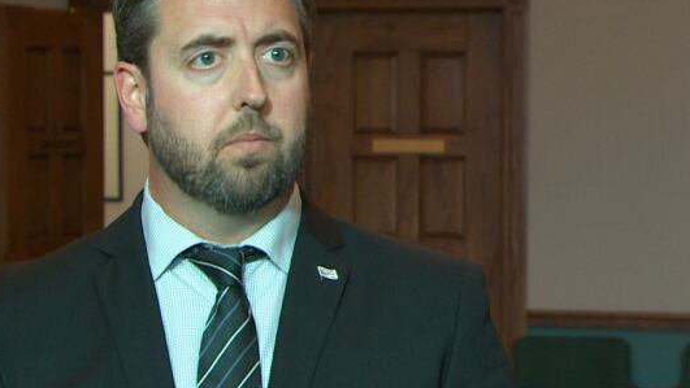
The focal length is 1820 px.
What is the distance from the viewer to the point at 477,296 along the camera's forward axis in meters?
2.01

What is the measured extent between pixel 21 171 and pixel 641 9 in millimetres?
2985

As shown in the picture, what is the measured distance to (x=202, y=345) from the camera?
6.33 ft

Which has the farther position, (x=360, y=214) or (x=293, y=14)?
(x=360, y=214)

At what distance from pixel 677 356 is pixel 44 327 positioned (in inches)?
272

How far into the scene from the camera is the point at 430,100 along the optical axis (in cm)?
889

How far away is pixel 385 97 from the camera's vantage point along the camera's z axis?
8911mm

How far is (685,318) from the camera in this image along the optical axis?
28.1ft

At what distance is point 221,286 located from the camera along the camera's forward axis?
195 cm

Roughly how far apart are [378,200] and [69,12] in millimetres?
1752

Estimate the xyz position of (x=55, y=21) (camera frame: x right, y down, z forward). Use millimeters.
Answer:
(-1355, -808, 8491)

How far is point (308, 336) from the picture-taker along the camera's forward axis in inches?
75.8

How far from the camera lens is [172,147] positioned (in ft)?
6.26

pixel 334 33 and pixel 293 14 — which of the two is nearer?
pixel 293 14

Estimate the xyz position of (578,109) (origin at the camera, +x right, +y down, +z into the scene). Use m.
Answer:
(1.11, -0.40, 8.67)

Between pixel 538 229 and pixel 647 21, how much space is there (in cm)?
110

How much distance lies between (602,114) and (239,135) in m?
6.94

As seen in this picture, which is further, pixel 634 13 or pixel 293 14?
pixel 634 13

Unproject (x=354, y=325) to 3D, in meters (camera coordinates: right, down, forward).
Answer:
(0.01, 0.14, 1.97)

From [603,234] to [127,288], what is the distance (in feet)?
22.6

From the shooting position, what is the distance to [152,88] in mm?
1947
